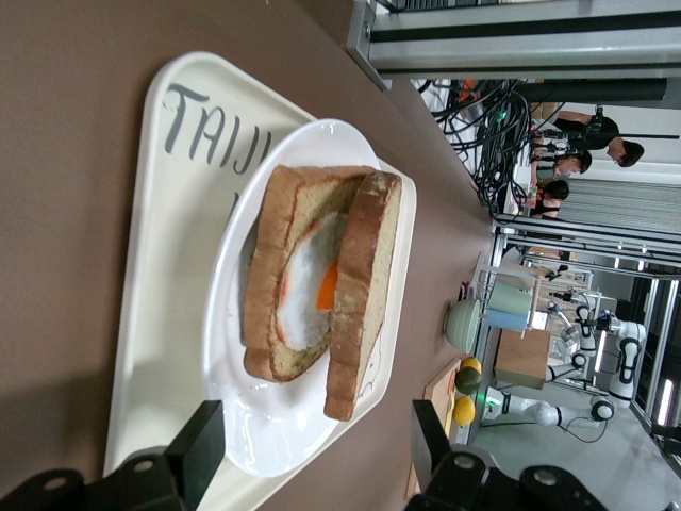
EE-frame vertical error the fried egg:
4.9 centimeters up
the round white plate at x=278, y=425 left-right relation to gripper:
Left
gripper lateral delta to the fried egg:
0.9 centimeters to the left
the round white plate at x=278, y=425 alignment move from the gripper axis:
3.4 centimeters to the left, 5.8 centimeters down
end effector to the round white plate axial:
10.6 centimeters
